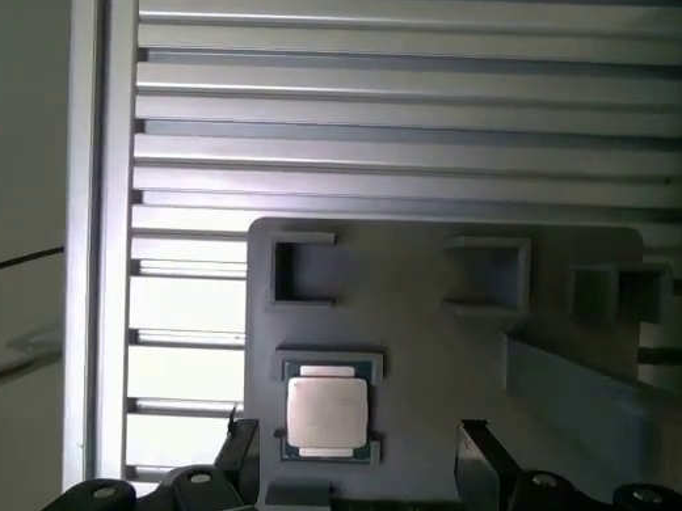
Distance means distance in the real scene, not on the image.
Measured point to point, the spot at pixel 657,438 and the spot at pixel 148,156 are 0.27 m apart.
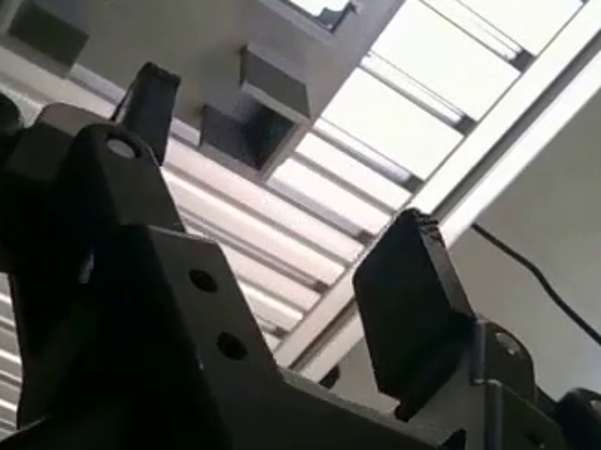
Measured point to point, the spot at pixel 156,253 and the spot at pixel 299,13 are 0.23 m apart.
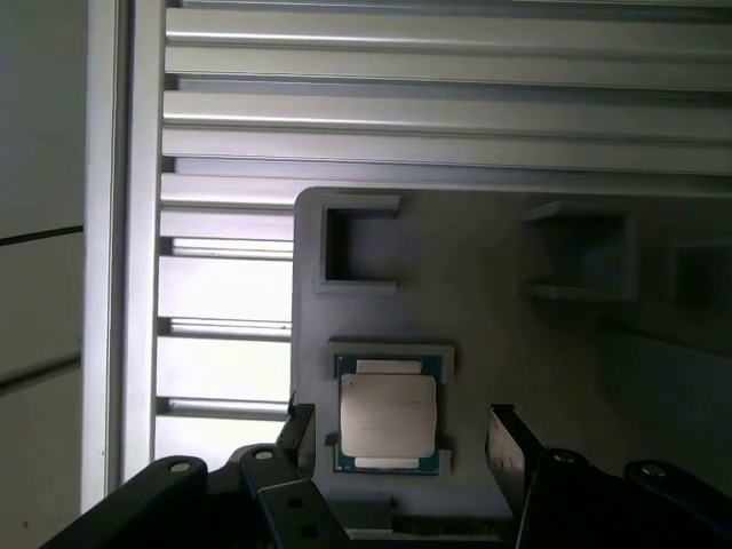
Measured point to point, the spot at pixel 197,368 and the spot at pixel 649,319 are 0.22 m apart.
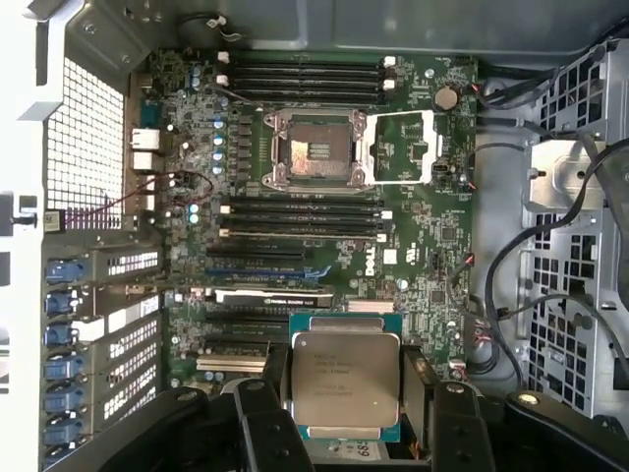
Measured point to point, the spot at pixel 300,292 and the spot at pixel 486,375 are 0.21 m apart.
